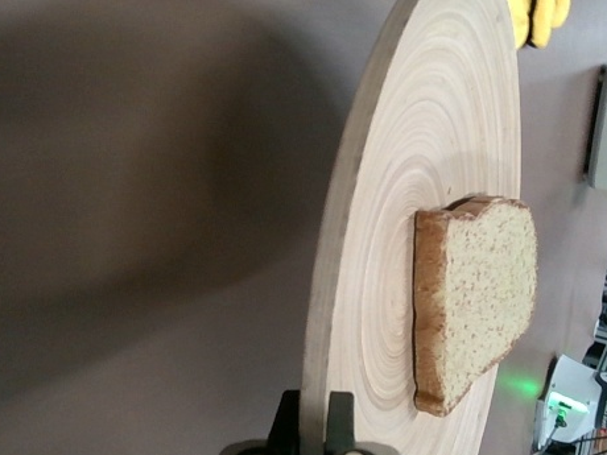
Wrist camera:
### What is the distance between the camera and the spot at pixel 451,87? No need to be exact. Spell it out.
Twenty-three centimetres

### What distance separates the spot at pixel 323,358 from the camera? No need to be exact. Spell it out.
Thirteen centimetres

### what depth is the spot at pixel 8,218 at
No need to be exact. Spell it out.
Eighteen centimetres

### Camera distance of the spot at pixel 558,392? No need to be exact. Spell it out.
One hundred eight centimetres

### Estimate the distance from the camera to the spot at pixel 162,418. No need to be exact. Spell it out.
Twenty-five centimetres

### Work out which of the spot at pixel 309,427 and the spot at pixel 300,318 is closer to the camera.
The spot at pixel 309,427

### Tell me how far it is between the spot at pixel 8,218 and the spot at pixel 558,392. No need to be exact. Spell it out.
One hundred eighteen centimetres

